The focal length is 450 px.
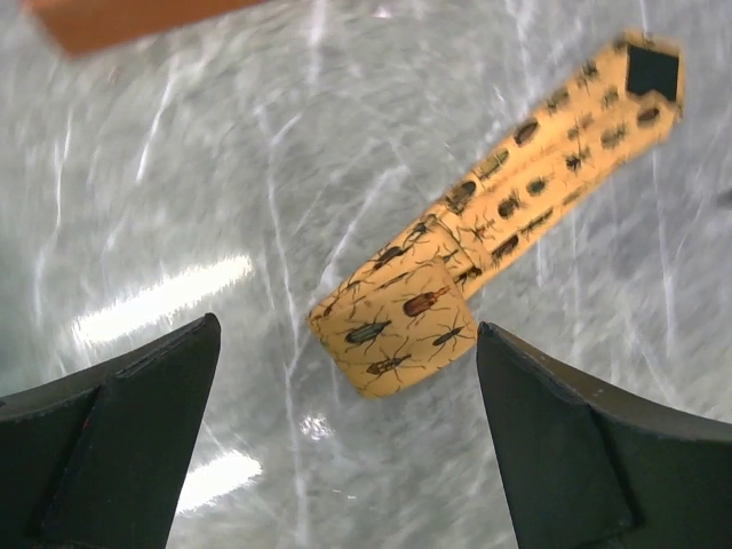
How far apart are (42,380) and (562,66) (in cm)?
40.3

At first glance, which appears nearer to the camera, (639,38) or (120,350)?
(120,350)

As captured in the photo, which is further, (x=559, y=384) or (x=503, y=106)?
(x=503, y=106)

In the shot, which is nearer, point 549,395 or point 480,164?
point 549,395

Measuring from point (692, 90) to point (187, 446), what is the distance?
431 mm

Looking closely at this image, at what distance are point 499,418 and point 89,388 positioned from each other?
10.1 centimetres

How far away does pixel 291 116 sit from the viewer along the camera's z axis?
0.951ft

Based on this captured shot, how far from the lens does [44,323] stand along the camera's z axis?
256 mm

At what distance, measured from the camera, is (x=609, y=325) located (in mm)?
326

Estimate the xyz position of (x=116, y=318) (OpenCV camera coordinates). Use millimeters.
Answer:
(-147, 24, 263)

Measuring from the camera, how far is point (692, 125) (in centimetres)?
35.0

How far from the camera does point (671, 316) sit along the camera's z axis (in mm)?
337

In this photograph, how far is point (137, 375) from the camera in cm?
9.7

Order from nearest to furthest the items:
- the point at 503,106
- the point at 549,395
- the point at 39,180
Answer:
the point at 549,395
the point at 39,180
the point at 503,106

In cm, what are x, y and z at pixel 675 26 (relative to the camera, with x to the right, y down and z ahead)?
(24.7, -19.9, 35.2)

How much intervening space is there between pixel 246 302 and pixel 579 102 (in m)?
0.276

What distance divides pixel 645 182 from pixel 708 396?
0.560ft

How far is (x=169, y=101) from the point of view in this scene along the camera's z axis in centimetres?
27.6

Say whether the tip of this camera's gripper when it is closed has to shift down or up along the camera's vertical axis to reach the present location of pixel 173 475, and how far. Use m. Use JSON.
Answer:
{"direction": "down", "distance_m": 0.034}

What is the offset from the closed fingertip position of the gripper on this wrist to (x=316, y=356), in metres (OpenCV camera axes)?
(-0.025, 0.032, 0.135)

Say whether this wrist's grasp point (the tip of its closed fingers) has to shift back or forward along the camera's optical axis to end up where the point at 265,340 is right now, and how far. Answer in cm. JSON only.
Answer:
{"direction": "forward", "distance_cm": 13.0}

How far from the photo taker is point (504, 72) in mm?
321

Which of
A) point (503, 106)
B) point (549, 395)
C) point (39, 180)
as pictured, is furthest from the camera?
point (503, 106)

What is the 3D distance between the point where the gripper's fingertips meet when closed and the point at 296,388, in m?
0.146

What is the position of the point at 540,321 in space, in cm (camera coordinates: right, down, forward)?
(12.4, 3.1, 31.5)

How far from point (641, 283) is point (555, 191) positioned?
0.100 metres

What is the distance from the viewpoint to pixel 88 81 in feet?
0.878
